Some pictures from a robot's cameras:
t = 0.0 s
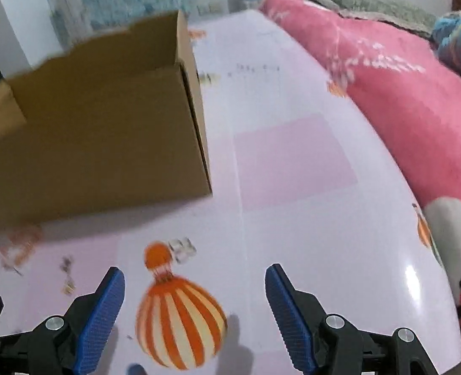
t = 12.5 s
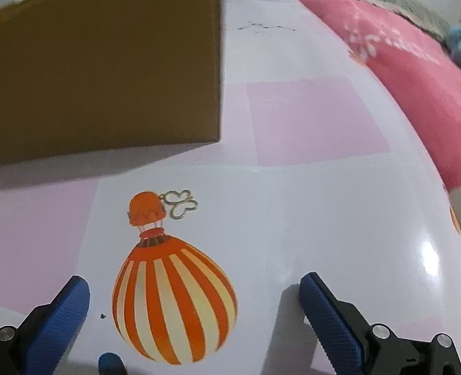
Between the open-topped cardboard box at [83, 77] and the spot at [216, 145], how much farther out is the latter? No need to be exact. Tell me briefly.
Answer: Looks like 6 cm.
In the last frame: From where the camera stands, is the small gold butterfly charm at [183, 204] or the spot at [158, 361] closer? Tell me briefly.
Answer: Looks like the spot at [158, 361].
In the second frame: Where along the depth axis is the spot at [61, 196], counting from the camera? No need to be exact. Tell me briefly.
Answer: 14 cm or so.
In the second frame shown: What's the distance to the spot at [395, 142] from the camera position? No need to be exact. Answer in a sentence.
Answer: It's about 17 cm away.
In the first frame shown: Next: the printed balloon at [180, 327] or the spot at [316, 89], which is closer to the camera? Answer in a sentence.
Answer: The closer one is the printed balloon at [180, 327].
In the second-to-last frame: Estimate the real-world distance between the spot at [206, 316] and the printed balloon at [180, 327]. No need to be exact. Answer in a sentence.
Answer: They're about 2 cm apart.
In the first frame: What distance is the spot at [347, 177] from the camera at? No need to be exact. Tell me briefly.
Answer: About 20 cm.
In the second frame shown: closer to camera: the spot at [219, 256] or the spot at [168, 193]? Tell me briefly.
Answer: Looks like the spot at [219, 256].
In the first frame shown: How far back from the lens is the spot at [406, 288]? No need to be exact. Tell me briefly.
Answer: Close to 13 cm.
